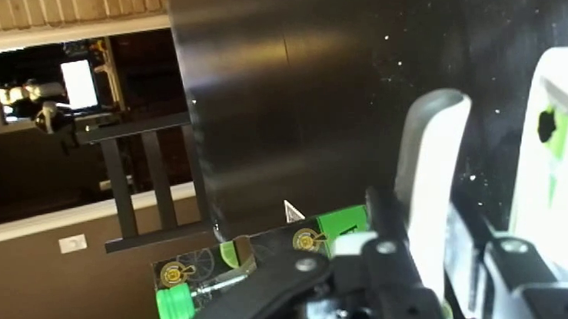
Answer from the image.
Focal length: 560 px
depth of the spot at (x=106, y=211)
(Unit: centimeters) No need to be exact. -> about 264 cm
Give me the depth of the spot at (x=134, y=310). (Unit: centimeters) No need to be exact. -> about 272 cm
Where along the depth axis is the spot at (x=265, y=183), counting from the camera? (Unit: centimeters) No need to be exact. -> about 77 cm
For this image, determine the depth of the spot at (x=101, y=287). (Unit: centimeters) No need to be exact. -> about 266 cm
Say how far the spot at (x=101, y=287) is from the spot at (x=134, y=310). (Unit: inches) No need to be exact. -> about 8 in
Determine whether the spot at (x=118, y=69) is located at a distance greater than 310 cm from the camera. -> yes
